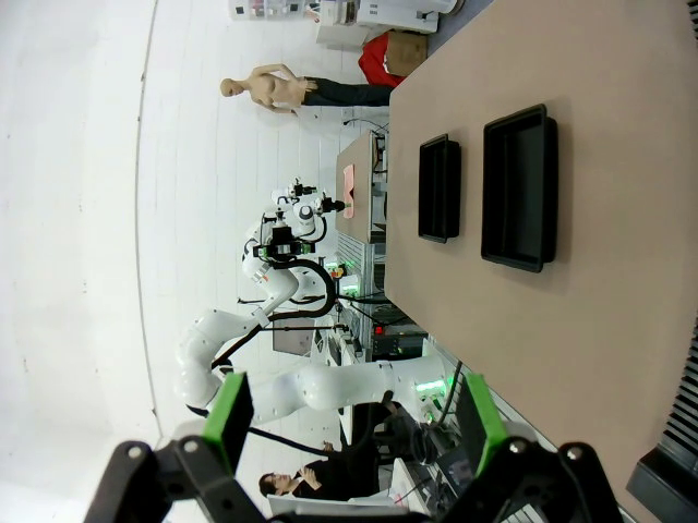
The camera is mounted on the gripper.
3D distance between the point at 26,168 and the point at 51,363:
1.83 m
camera-to-point at 26,168 distance:
2.60 m
the point at 94,159 z distance from camera:
2.82 m
the point at 53,459 range from camera:
2.87 m
the point at 123,360 compared to the point at 430,22, nearer:
the point at 430,22
the point at 95,106 depth value:
2.76 m
the point at 51,363 z distance from camera:
2.86 m
